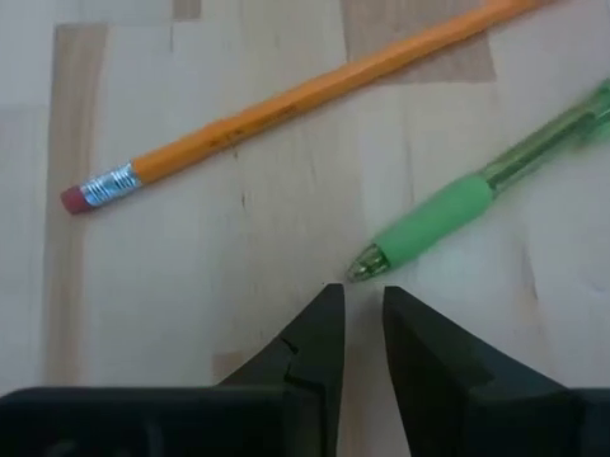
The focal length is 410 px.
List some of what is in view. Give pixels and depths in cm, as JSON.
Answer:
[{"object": "pink eraser", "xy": [74, 199], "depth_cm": 11.1}, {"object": "green pen", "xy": [489, 179], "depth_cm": 11.1}]

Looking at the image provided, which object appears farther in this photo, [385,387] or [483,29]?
[483,29]

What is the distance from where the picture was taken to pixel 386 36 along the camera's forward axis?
0.127 m

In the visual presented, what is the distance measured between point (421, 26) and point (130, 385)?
0.132 metres

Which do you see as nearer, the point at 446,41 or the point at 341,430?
the point at 341,430

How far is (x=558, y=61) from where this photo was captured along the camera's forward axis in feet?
0.413

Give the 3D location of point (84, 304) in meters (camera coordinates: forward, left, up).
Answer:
(0.109, 0.057, -0.020)

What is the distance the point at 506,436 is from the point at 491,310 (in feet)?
0.226

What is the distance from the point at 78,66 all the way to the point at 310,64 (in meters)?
0.067

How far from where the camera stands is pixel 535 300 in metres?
0.111

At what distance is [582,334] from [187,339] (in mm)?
107

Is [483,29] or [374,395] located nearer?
[374,395]

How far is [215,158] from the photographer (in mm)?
118

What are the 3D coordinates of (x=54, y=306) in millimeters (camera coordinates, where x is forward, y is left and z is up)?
(109, 64, -20)

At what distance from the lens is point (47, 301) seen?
0.359 ft

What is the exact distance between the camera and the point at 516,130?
121mm

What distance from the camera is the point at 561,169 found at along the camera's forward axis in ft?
0.390

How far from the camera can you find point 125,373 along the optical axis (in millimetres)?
106
